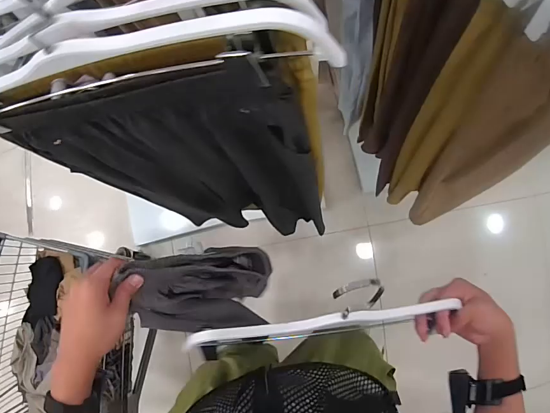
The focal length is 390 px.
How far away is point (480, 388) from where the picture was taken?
45.0 centimetres

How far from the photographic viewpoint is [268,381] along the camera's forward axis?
1.369 feet

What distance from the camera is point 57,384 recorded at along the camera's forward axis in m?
0.363

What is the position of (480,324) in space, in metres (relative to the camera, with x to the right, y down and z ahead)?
(0.278, 0.142, 0.452)

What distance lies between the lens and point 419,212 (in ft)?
3.310

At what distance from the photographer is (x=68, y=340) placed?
380 millimetres

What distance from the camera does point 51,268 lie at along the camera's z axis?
1028mm

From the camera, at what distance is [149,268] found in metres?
0.454

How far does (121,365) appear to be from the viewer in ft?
3.179

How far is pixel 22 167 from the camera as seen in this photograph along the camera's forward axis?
169.3 centimetres
